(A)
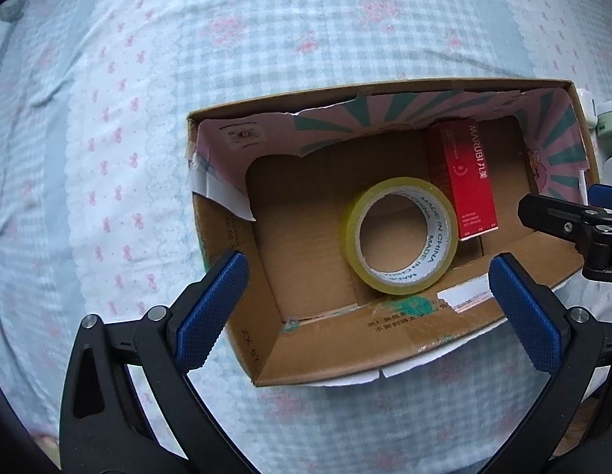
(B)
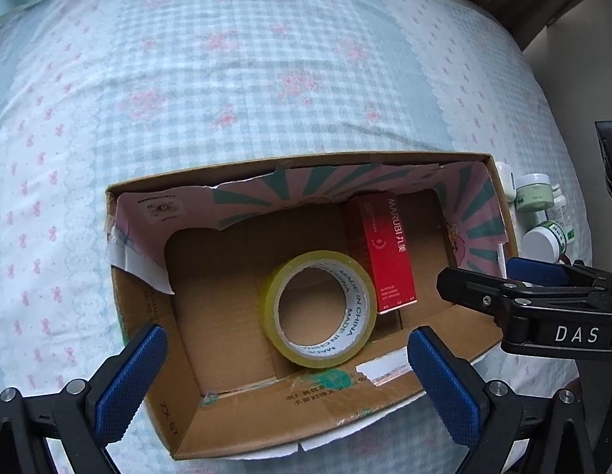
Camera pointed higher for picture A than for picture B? no
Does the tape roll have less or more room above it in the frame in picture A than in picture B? less
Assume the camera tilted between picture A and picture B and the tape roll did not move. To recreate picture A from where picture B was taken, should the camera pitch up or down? down
